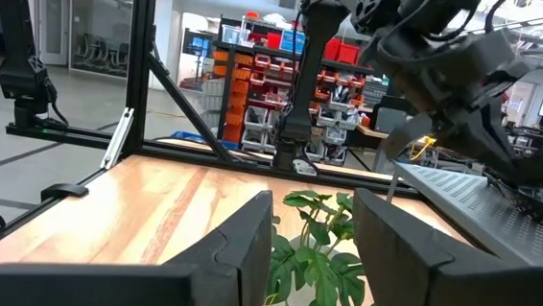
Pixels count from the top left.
pixel (13, 172) depth ... 2.21 m
pixel (291, 128) z distance from camera ... 0.72 m
farther item, pixel (173, 153) vs pixel (528, 35) ... pixel (528, 35)
closest between pixel (388, 119) and pixel (480, 212) ... pixel (480, 212)
